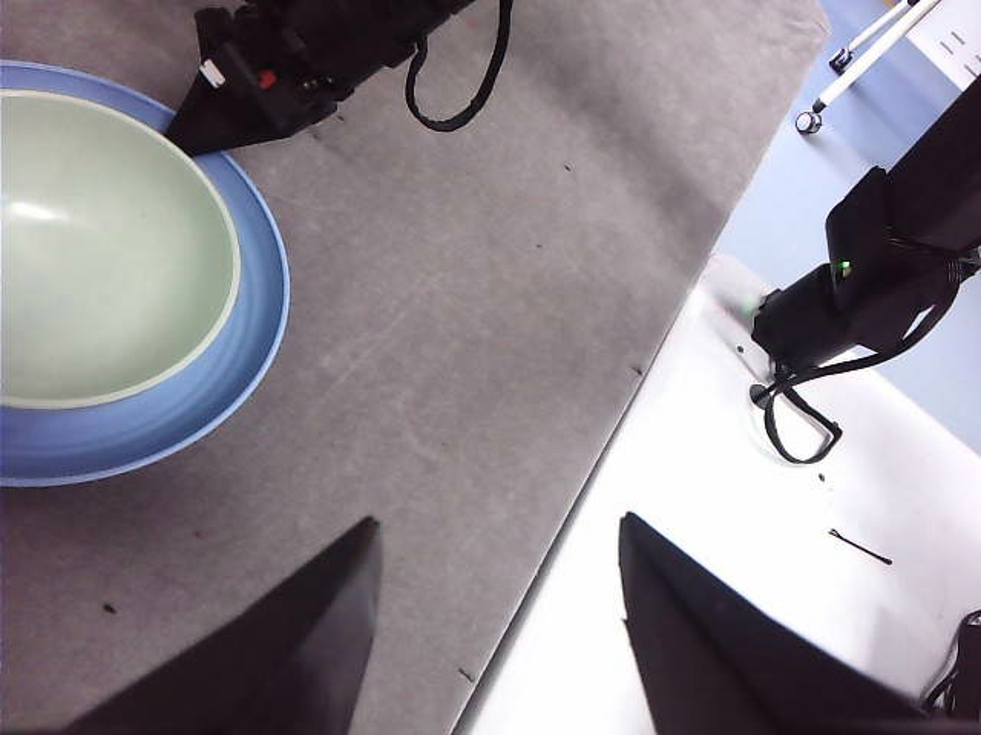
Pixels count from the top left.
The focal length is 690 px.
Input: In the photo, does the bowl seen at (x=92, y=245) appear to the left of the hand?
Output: Yes
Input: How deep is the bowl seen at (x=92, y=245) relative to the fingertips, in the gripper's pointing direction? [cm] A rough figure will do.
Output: 23
